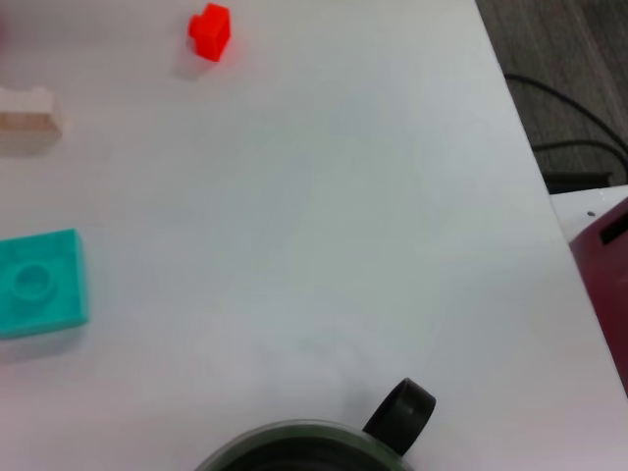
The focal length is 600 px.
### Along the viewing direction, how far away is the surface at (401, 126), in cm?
25.4cm.

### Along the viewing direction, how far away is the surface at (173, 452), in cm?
20.0cm.

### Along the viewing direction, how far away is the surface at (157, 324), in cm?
21.5cm.

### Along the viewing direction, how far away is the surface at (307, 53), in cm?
26.2cm.

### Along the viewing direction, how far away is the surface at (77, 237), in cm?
22.0cm.

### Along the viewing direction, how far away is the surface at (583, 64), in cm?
78.9cm.

